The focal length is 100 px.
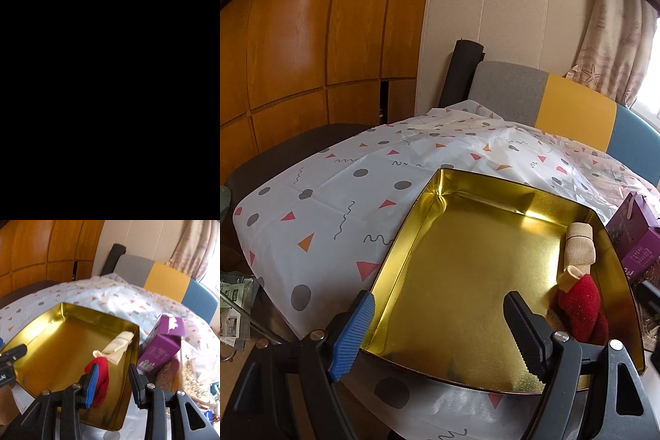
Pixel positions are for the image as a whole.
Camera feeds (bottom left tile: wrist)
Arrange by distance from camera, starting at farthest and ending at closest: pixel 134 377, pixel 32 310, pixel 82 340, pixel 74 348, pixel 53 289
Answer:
1. pixel 53 289
2. pixel 32 310
3. pixel 82 340
4. pixel 74 348
5. pixel 134 377

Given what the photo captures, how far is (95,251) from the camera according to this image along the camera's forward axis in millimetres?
1212

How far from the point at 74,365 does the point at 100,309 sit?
0.270 m

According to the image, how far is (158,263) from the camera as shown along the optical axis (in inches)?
30.49

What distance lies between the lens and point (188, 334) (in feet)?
1.491

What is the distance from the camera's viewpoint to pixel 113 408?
15.5cm

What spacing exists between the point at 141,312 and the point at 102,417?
0.462m

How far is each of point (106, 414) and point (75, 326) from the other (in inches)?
10.27

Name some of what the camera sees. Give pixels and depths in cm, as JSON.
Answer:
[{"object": "gold tin box", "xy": [98, 315], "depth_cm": 32.6}, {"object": "beige cuff", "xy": [119, 346], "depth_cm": 24.8}, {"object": "purple carton", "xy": [159, 352], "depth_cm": 19.2}]

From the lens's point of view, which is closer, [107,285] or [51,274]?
[107,285]

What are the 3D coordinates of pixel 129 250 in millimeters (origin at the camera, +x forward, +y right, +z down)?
(994, 232, -992)

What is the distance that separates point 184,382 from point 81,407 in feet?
0.518

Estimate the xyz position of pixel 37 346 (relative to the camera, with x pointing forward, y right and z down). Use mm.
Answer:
(228, -195, 39)

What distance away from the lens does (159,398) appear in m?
0.055

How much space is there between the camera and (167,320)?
0.689 ft

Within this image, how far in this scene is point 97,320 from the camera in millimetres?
337

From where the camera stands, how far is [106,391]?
165mm

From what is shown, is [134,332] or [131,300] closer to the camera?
[134,332]
